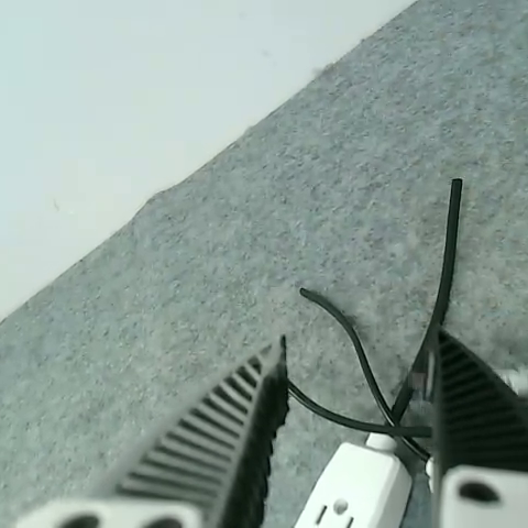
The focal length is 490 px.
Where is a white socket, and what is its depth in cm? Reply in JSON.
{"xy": [353, 494], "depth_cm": 17.5}
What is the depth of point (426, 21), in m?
0.387
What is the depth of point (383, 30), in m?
0.415
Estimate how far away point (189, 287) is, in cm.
34.1
